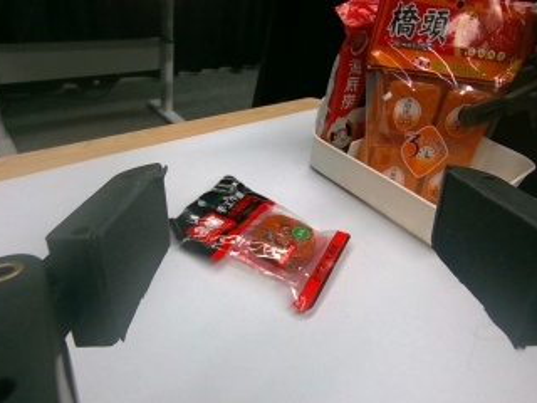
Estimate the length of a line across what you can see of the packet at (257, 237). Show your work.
Real size: about 15.2 cm
Edge pixels: (193, 202), (327, 275)
Size in the image = sqrt((327 - 193)^2 + (275 - 202)^2) = 153 px
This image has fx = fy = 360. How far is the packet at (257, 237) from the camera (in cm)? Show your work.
Distance from the camera = focal length * real size / size in the image = 360 * 15.2 / 153 = 35.8 cm
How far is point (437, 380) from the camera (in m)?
0.27
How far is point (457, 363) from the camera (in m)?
0.29
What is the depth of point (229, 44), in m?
2.53
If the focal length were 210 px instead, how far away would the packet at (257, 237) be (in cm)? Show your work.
Distance from the camera = focal length * real size / size in the image = 210 * 15.2 / 153 = 20.9 cm
